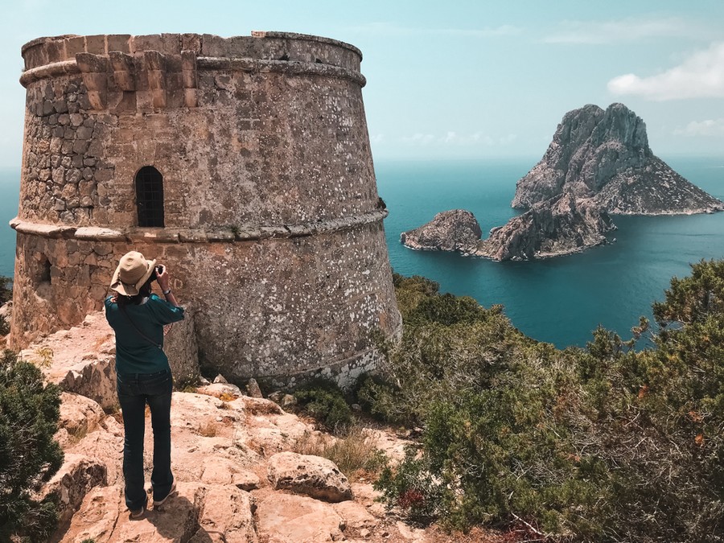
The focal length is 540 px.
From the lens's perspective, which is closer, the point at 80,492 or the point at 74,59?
the point at 80,492

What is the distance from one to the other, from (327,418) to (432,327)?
5.42 metres

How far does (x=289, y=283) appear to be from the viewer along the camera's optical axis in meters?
8.91

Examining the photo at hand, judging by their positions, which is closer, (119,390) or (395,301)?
(119,390)

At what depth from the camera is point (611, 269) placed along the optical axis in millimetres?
71562

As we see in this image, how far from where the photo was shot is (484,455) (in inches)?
191

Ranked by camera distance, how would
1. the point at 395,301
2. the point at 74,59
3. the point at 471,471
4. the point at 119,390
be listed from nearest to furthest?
1. the point at 119,390
2. the point at 471,471
3. the point at 74,59
4. the point at 395,301

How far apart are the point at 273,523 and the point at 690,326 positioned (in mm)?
4439

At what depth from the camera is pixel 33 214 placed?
30.1 feet

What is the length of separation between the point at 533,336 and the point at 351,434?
44069 millimetres

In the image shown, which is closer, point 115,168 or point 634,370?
point 634,370

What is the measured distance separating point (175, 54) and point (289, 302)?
13.6ft

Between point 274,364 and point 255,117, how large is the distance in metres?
3.94

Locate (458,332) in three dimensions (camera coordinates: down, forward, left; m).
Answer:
(1.38, 12.23, -2.19)

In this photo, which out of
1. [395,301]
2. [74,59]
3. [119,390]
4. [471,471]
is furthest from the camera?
[395,301]

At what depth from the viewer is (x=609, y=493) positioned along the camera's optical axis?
161 inches

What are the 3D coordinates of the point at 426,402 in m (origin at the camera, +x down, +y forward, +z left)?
(1.96, 8.11, -0.97)

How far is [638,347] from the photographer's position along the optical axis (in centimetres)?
4075

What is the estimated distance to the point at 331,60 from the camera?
30.6 ft

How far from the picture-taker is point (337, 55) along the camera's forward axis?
9461 mm

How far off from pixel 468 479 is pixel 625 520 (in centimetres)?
130

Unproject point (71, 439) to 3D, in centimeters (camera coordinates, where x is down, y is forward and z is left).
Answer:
(150, 485, 260)

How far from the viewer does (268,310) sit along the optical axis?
28.8 ft
